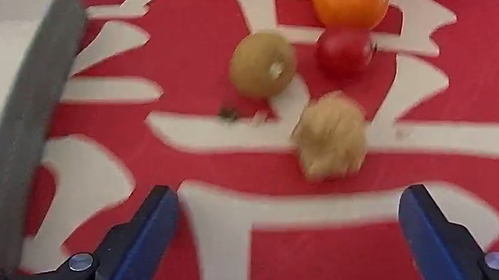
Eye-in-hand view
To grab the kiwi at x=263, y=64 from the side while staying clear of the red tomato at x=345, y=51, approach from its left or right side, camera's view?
Left.
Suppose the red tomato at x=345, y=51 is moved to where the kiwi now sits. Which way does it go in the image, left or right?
Left.
